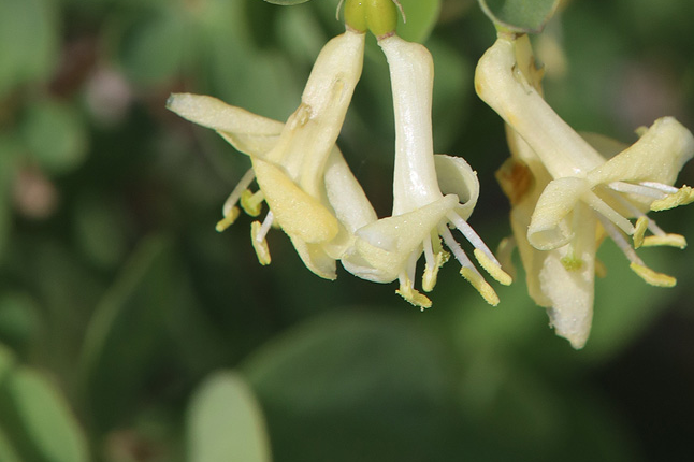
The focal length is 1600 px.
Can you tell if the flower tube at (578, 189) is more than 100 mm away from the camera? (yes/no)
no
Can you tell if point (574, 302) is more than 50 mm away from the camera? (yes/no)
yes
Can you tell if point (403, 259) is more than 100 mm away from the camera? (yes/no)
no
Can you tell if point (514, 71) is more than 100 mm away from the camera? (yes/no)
no
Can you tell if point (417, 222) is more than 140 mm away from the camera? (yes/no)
no
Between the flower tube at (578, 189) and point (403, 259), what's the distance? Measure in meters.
From the flower tube at (578, 189) to point (403, 259) it is 0.010 m.
